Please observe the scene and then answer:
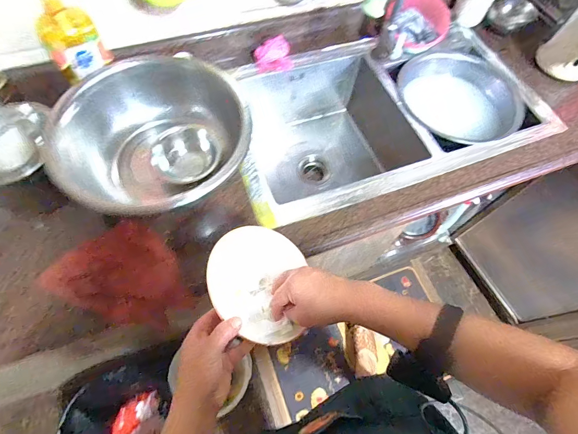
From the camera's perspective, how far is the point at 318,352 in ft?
4.40

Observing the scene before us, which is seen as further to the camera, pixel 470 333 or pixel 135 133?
pixel 135 133

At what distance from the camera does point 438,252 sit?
1.49 metres

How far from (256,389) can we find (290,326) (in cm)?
95.3

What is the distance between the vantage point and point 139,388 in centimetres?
112.7

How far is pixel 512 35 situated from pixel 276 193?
876 mm

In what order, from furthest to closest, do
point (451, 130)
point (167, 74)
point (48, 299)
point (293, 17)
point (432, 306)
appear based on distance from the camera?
1. point (451, 130)
2. point (293, 17)
3. point (167, 74)
4. point (48, 299)
5. point (432, 306)

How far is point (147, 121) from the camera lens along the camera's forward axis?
73.2cm

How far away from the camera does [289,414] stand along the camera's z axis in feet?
4.05

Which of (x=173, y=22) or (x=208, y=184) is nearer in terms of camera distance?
(x=208, y=184)

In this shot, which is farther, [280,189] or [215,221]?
[280,189]

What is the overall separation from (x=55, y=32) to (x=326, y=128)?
2.520ft

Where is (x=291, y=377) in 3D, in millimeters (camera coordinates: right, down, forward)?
(9, 641, 1296)

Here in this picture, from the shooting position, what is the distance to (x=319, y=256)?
3.455 feet

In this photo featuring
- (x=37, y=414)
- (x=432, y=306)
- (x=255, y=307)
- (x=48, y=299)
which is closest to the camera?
(x=432, y=306)

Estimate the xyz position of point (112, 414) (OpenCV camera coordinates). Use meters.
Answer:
(-0.577, 0.645, 1.063)

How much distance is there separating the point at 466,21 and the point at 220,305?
45.80 inches

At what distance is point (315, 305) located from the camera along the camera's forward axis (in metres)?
0.41

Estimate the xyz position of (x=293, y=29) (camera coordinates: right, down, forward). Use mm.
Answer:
(14, -534, 929)

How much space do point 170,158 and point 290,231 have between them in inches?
12.50

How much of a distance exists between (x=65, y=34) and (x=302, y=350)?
4.115 ft

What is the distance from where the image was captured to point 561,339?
1264 millimetres

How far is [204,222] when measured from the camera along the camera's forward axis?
0.73 meters
